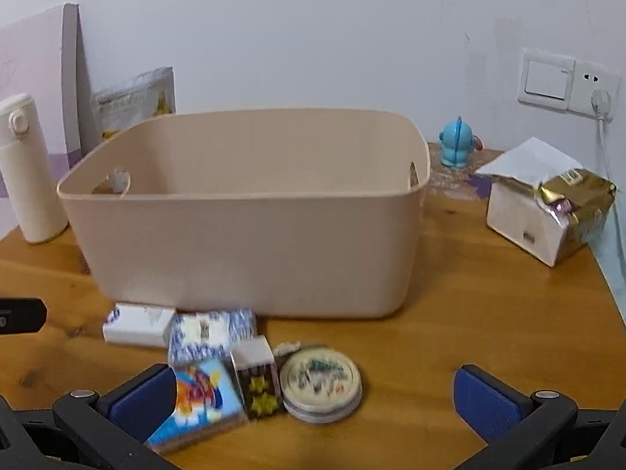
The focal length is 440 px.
Turned upside down by a half turn, would the image show the white box at pixel [138, 325] in its right half?
1) no
2) yes
2)
If the ratio of the length of the round tin at pixel [321, 384] to the length of the beige plastic bin at pixel [243, 220] were reported as greater than 1, would that be an error?
1) yes
2) no
1)
